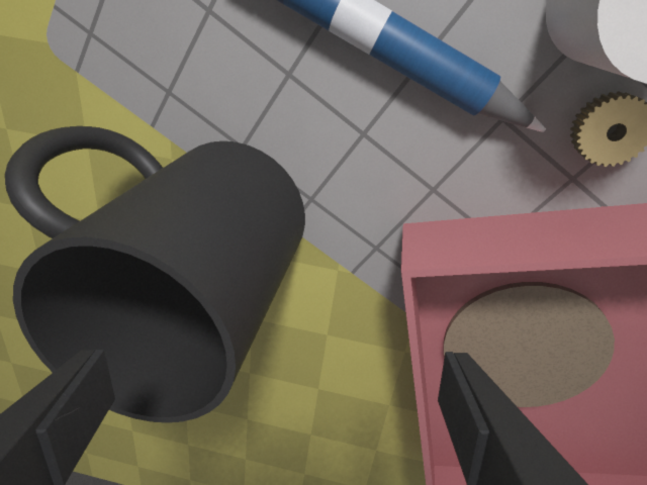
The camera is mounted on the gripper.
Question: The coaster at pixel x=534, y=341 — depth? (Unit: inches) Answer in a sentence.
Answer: The range from the camera to the coaster at pixel x=534, y=341 is 9.3 in.

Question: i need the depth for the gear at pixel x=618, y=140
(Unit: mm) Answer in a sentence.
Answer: Relative to the camera, the gear at pixel x=618, y=140 sits at a depth of 179 mm.

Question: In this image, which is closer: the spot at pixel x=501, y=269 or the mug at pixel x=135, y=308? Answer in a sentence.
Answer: Checking the spot at pixel x=501, y=269 against the mug at pixel x=135, y=308, the one with less depth is the spot at pixel x=501, y=269.

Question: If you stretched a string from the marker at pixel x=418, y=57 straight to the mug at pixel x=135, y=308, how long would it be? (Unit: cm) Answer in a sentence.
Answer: The estimated distance from the mug at pixel x=135, y=308 to the marker at pixel x=418, y=57 is 16.7 cm.

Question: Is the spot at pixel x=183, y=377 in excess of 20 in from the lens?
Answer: no

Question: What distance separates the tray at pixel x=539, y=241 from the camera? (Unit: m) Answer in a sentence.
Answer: The tray at pixel x=539, y=241 is at a depth of 0.185 m.

